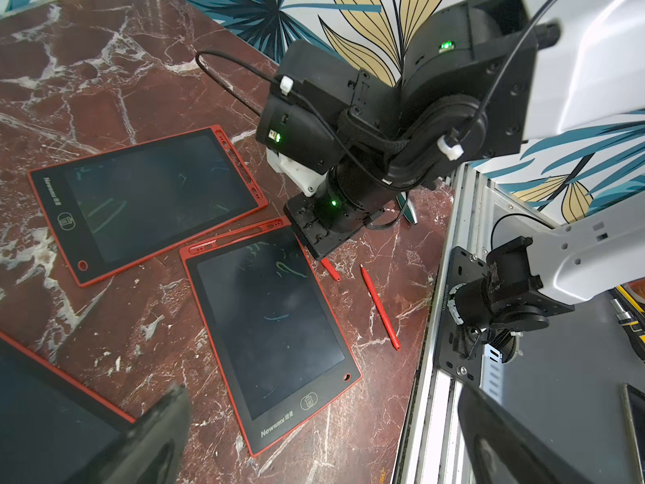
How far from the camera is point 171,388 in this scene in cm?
27.0

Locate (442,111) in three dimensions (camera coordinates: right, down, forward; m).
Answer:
(0.064, -0.065, 0.143)

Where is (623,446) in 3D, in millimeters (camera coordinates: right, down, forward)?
(467, 296, 418)

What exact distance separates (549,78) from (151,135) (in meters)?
0.422

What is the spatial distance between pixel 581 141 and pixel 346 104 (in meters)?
0.545

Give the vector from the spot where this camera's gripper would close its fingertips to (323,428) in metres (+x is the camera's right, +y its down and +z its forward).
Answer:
(0.001, 0.144, 0.205)

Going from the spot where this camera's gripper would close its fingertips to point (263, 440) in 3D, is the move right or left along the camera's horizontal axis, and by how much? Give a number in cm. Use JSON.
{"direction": "left", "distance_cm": 6.1}

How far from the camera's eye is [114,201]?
0.318m

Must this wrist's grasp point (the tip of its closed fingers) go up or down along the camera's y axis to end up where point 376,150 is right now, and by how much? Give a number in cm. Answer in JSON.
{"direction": "up", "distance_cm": 10.8}

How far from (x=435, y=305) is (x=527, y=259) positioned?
0.143 meters

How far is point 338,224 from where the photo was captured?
0.271 metres

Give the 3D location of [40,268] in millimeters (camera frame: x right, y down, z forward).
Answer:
(-283, 24, 273)

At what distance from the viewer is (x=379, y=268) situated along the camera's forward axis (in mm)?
410

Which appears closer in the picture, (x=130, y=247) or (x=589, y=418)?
(x=130, y=247)

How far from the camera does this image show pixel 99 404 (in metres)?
0.245

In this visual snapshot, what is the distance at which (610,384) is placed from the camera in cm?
46.1

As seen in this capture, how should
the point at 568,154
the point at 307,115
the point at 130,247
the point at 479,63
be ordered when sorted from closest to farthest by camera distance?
the point at 479,63 < the point at 307,115 < the point at 130,247 < the point at 568,154

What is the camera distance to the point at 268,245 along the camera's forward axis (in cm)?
36.0

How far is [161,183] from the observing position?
34.6 cm

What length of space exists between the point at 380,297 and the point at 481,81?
0.973 ft

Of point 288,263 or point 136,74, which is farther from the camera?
point 136,74

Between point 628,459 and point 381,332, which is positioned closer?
point 381,332

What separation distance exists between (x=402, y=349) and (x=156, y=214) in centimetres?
35.5

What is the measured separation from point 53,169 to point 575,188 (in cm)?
84.5

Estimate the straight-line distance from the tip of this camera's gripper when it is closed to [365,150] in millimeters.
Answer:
147

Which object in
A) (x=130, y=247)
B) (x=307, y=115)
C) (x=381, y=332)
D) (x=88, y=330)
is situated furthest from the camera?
(x=381, y=332)

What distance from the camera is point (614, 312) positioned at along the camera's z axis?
21.31 inches
